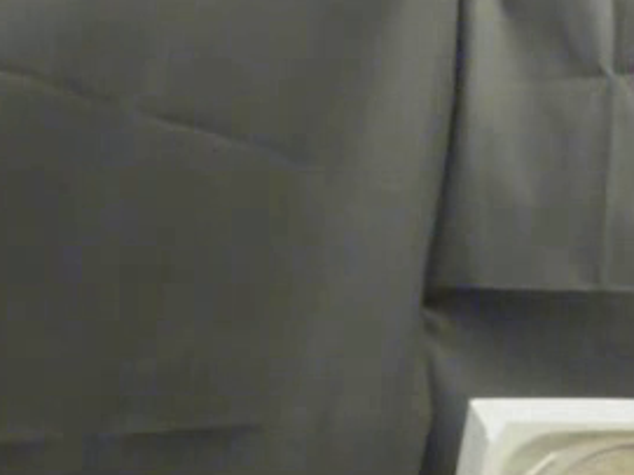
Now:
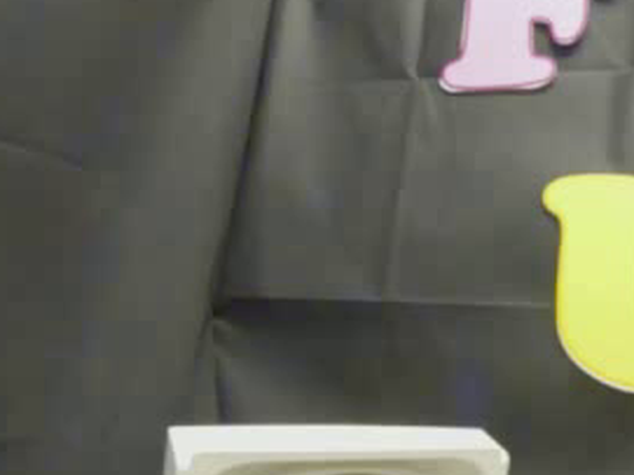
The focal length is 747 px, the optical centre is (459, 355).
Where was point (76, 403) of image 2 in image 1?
[301, 390]
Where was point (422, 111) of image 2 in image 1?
[621, 106]
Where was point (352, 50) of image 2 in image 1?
[545, 48]
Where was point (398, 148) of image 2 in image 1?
[601, 143]
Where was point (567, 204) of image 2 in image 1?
out of view
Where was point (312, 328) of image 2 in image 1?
[528, 317]
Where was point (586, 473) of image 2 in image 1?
out of view
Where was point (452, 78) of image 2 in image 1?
out of view
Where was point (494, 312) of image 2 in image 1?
out of view
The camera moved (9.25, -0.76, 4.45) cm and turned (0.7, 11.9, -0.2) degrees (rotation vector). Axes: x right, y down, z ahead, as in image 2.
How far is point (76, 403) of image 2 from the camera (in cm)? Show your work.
Match in image 1: (301, 390)
Lens distortion: too large to triangulate
Depth: about 94.4 cm
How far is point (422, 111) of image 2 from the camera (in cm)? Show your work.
Match in image 1: (621, 106)
Lens distortion: too large to triangulate
Depth: about 116.4 cm
